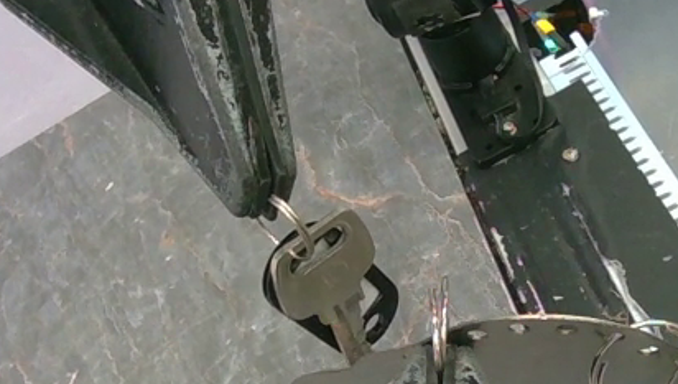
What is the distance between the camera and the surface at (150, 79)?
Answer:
5.9 inches
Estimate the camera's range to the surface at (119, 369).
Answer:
24.1 inches
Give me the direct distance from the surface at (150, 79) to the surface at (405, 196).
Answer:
16.5 inches
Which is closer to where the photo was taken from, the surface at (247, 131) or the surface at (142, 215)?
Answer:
the surface at (247, 131)
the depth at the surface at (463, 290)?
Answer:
19.1 inches
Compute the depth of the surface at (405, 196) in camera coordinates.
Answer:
22.0 inches
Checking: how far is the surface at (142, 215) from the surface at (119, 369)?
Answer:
6.3 inches
